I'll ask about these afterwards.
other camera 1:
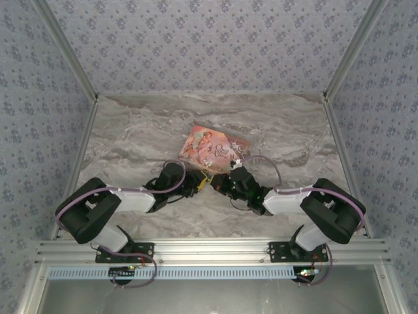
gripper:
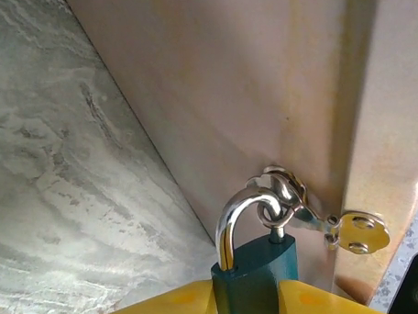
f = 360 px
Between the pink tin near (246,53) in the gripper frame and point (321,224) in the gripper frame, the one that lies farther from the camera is point (321,224) in the gripper frame.
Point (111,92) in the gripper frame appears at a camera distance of 0.11 m.
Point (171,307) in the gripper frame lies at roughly 0.07 m from the camera.
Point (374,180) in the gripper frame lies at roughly 0.07 m from the camera.
